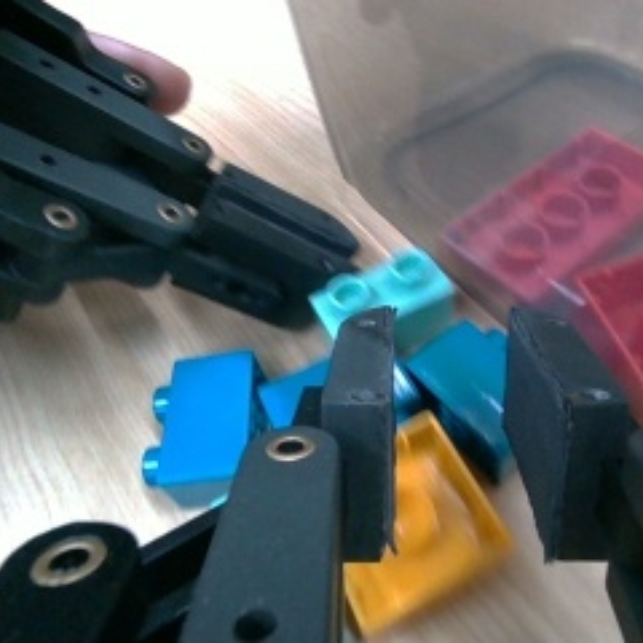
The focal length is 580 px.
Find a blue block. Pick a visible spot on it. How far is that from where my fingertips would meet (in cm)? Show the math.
Where the fingertips would meet: pixel (449, 355), depth ≈ 11.2 cm
Blue block: pixel (204, 408), depth ≈ 12.9 cm
Ahead = object depth − fingertip depth = 12.9 − 11.2 = 1.7 cm
Right of the fingertips ≈ -5.3 cm
Down from the fingertips ≈ 1.3 cm
Distance = √(ahead² + right² + down²) = √(1.7² + (-5.3)² + 1.3²) = 5.7 cm
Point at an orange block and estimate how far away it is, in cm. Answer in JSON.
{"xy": [454, 537], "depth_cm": 11.1}
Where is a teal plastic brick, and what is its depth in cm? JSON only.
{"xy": [405, 285], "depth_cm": 13.6}
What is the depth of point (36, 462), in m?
0.142
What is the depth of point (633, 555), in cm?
6.8
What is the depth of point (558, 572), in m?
0.117
